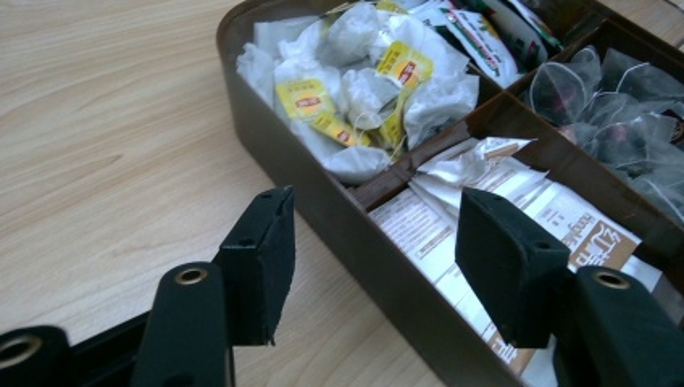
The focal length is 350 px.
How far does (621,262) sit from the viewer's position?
0.548ft

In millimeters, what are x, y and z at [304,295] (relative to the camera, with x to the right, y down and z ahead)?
(-19, 53, 181)

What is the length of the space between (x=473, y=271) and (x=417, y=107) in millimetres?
114

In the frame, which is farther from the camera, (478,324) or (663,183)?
(663,183)

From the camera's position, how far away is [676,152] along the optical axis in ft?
0.65

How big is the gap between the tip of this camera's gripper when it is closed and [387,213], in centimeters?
7.9

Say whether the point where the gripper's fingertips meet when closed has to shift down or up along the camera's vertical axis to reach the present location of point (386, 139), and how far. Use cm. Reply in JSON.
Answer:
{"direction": "up", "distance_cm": 3.5}

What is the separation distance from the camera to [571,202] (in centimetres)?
19.0

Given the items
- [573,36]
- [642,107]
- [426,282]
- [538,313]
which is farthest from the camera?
[573,36]

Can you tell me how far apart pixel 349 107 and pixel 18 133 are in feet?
0.65

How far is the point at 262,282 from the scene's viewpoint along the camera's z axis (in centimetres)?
7.3

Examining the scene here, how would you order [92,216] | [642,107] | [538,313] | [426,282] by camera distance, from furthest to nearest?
[642,107] → [92,216] → [426,282] → [538,313]

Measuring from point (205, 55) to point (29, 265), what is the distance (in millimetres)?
173

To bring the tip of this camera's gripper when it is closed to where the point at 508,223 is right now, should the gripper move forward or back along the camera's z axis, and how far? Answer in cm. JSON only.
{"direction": "back", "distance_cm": 3.4}

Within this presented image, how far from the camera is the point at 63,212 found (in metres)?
0.18

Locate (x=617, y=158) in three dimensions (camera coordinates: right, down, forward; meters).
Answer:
(0.161, -0.020, 0.201)

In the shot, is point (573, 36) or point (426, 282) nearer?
point (426, 282)

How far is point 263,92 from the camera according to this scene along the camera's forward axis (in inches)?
7.43

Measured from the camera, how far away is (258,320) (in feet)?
0.24

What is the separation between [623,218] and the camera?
0.19 meters

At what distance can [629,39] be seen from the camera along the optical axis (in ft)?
0.80

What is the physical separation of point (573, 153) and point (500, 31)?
0.12m

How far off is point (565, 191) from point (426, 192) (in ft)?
0.26

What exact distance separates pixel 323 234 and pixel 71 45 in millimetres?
230

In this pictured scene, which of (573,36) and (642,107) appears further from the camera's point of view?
(573,36)

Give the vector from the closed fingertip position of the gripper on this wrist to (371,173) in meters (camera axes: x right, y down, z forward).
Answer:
(0.004, -0.016, 0.050)

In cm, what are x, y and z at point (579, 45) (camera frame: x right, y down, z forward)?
(17.2, -10.6, 24.9)
